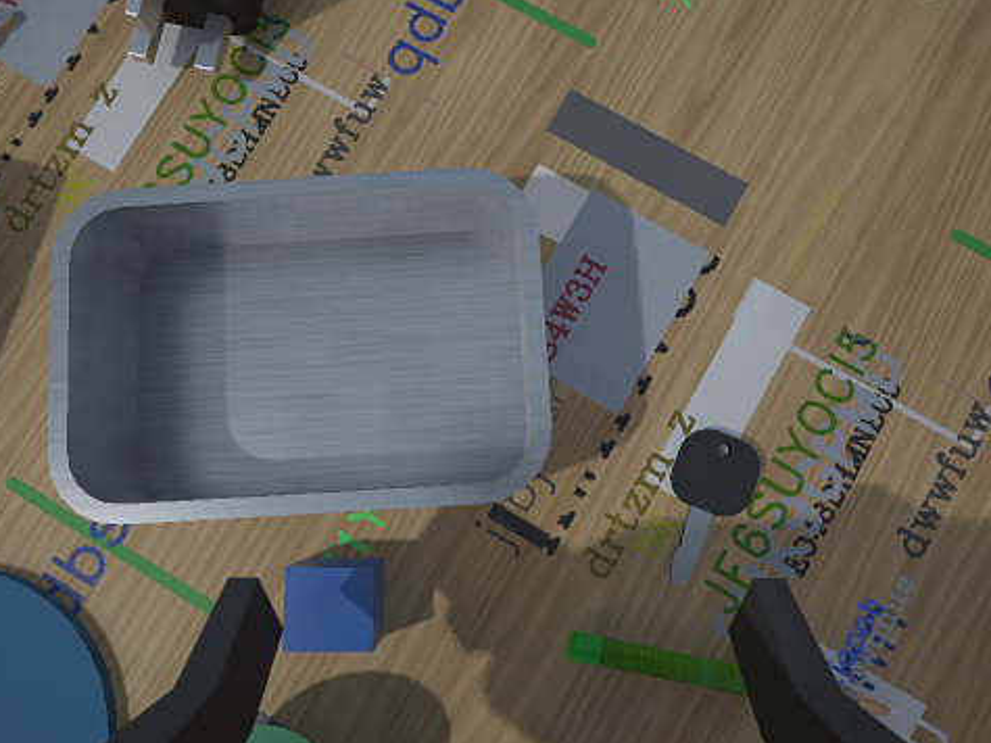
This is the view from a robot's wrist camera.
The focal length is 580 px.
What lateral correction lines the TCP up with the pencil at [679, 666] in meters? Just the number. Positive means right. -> 0.051
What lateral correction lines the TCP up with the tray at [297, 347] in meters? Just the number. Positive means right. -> -0.064
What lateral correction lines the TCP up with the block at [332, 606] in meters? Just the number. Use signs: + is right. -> -0.047
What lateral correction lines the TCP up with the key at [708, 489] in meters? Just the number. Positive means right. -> 0.062
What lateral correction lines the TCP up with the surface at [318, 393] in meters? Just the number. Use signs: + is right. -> -0.057
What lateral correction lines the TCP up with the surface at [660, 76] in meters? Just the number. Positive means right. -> 0.051
